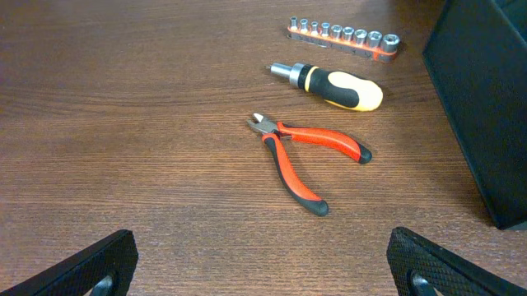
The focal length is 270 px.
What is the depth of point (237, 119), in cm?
25.8
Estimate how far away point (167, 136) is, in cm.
25.7
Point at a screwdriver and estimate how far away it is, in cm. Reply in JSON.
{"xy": [348, 91], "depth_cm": 22.6}
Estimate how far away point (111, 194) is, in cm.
23.0
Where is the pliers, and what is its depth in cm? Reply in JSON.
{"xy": [323, 136], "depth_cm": 22.3}
